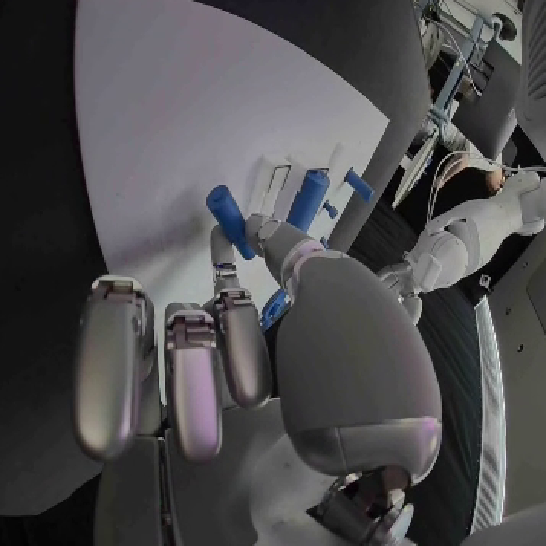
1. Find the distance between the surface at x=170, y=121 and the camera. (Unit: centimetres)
around 8.0 cm
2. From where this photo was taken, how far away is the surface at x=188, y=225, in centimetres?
around 12.8 cm
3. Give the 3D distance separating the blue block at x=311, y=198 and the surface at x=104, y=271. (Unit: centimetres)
around 16.2 cm
